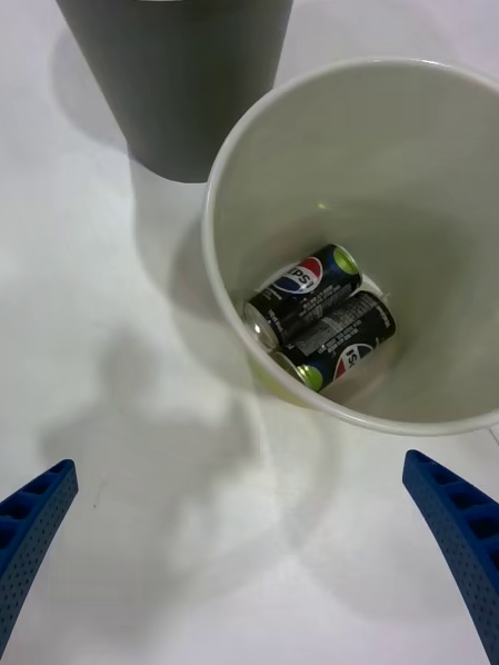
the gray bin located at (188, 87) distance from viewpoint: 13.2 in
